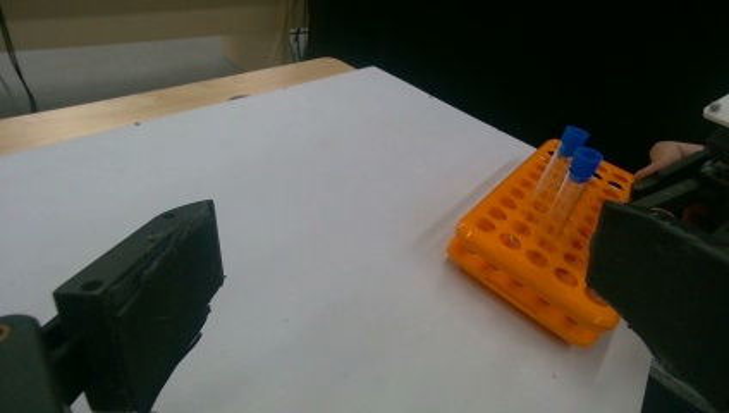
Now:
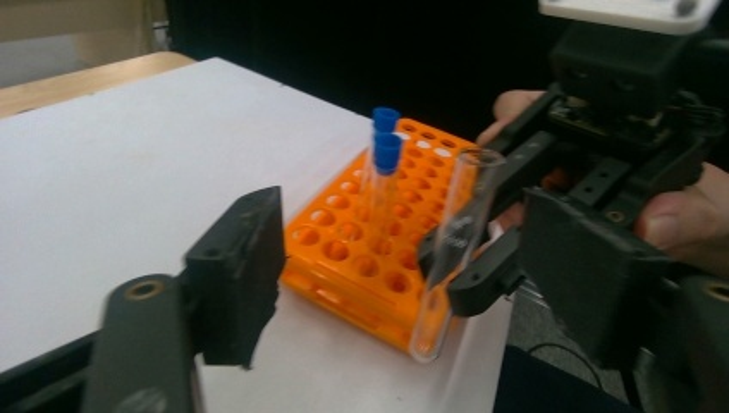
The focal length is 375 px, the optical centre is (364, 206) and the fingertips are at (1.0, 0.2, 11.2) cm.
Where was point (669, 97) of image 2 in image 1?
out of view
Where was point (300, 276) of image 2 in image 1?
[476, 255]
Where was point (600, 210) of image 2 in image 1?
out of view
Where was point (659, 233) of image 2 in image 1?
out of view
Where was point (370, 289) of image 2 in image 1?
[542, 277]
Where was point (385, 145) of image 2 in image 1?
[585, 157]
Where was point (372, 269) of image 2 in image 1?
[542, 261]
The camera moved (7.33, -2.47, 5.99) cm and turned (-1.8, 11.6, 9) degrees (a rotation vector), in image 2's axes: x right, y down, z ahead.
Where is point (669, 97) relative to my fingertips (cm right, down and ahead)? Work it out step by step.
In image 1: out of view, so can't triangulate
Estimated depth ≈ 14.1 cm
Right of the camera ≈ 11.6 cm
Down from the camera ≈ -4.2 cm
Offset = (right, down, depth) - fingertips = (11.6, -4.2, 14.1) - (1.0, 0.2, 11.2) = (10.6, -4.4, 2.9) cm
Between the fingers? no
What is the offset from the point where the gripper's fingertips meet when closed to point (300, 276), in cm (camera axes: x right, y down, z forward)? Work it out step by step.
In image 1: (476, 255)
Lens distortion: small
Corrected for the turn = (476, 255) rotated by (1.8, -11.6, -9) degrees = (402, 230)
Disparity in x = 402 - 300 = 102 px
Pixels from centre = 402 - 364 = 38 px
Depth = (focal length * move right - pixels from centre * move ahead) / disparity = (375 * 7.33 - 38 * 5.99) / 102 = (2748.75 - 227.62) / 102 = 2521.13 / 102 = 24.7 cm
Right of the camera = (x - centre x) * depth / focal length = (300 - 364) * 24.7 / 375 = -4.2 cm
Down from the camera = (y - centre y) * depth / focal length = (276 - 206) * 24.7 / 375 = 4.6 cm
Offset = (right, down, depth) - fingertips = (-4.2, 4.6, 24.7) - (1.0, 0.2, 11.2) = (-5.2, 4.4, 13.5) cm
Between the fingers? no
